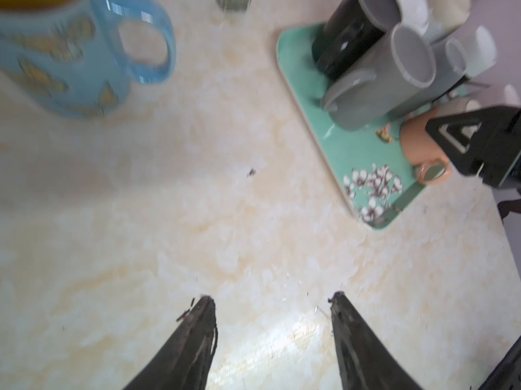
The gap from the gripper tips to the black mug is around 12.4 inches.
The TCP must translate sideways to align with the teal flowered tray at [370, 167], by 6.5 inches to the right.
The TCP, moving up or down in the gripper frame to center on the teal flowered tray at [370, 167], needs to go 1.8 inches down.
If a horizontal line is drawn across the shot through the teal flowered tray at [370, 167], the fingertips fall below it.
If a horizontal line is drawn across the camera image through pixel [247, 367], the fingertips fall above it.
